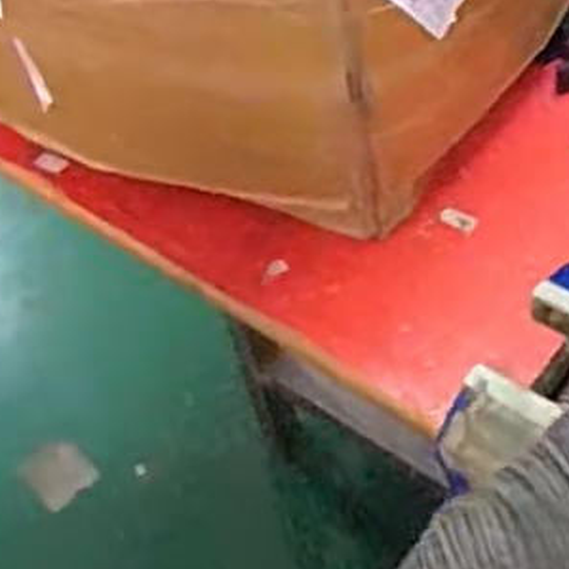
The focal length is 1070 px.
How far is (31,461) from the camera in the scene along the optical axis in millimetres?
1477

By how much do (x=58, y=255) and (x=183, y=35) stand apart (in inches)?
44.11

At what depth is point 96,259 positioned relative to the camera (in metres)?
1.57

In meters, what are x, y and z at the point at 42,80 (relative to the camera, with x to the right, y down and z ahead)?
(-0.124, -0.106, 0.564)

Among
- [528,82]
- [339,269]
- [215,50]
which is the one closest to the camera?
[215,50]

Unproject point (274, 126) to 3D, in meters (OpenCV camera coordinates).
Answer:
(-0.005, -0.076, 0.515)

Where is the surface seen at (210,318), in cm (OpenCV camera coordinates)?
(-9.9, 4.4, 151.1)

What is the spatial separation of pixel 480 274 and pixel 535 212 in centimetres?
5.1

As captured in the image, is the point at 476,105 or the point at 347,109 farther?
the point at 476,105

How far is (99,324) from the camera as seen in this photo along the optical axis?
155.2 centimetres

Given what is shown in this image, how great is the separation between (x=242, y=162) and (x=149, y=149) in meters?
0.06

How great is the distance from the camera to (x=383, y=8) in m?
0.46

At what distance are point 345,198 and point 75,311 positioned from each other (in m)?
1.08

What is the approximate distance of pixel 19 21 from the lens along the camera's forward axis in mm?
537

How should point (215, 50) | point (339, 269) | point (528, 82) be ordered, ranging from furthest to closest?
point (528, 82) → point (339, 269) → point (215, 50)

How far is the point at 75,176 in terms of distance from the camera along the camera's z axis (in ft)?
2.01

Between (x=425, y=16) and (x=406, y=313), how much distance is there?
0.15 meters

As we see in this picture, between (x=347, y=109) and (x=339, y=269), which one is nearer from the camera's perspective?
(x=347, y=109)

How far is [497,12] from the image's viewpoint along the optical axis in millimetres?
536

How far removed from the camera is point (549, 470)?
264 mm

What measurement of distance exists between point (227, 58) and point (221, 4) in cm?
3.2

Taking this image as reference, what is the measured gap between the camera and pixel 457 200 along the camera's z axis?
22.55 inches
